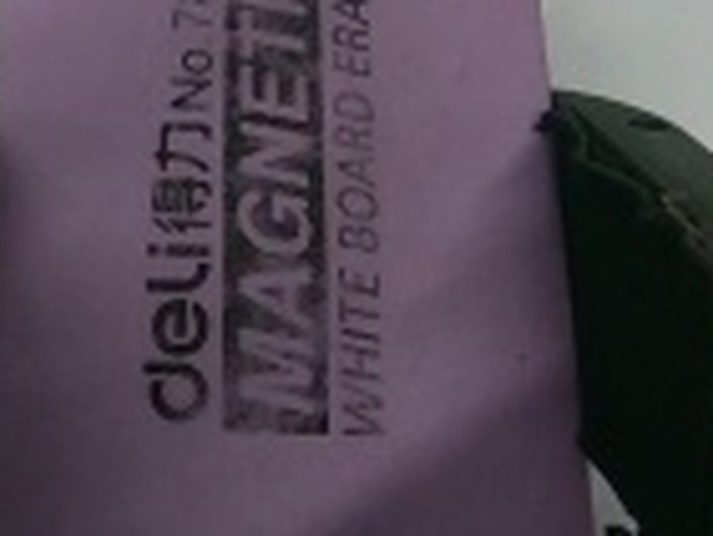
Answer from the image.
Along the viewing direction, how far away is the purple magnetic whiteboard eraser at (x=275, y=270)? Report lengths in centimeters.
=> 8.5cm
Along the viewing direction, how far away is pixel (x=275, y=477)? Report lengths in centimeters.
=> 8.2cm
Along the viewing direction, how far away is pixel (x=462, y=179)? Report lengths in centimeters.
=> 8.9cm
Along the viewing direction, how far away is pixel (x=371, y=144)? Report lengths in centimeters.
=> 8.9cm
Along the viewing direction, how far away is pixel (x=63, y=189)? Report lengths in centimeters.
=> 8.4cm
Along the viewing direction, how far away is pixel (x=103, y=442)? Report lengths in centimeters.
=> 8.0cm
